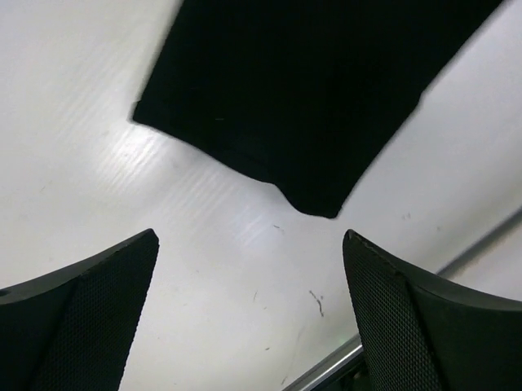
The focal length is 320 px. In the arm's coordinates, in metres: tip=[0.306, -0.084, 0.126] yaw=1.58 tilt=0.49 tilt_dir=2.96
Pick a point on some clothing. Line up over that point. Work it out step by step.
Clothing: at (292, 91)
Spot straight below the gripper: (239, 165)
Gap right in the image ≈ 0.039 m
Gap up in the image ≈ 0.055 m
Image right, in the arm's axes = (cos(yaw), sin(yaw)) = (cos(1.58), sin(1.58)) = (-0.009, 1.000)
Image up, in the arm's axes = (-sin(yaw), cos(yaw)) = (-1.000, -0.009)
Move = gap right * image right + gap up * image up = 0.039 * (-0.009, 1.000) + 0.055 * (-1.000, -0.009) = (-0.055, 0.039) m
New position = tip + move = (0.306, -0.084) + (-0.055, 0.039) = (0.251, -0.045) m
Distance to move = sqrt((-0.055)^2 + 0.039^2) = 0.067 m
Lined up to begin with (within 0.02 m)? 0.067 >= 0.02, so no
